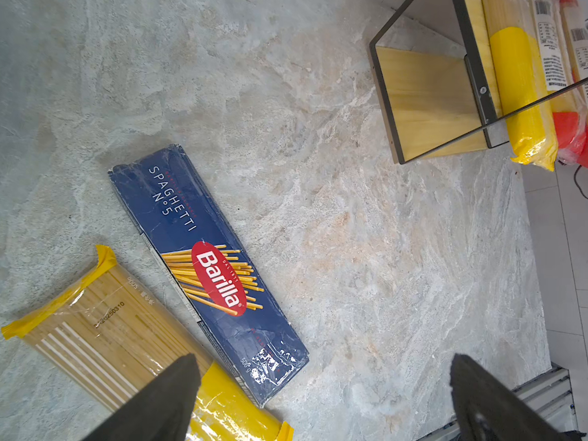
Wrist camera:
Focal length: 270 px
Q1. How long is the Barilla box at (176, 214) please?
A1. About 27.0 cm.

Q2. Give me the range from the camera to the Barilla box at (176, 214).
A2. About 27.7 cm.

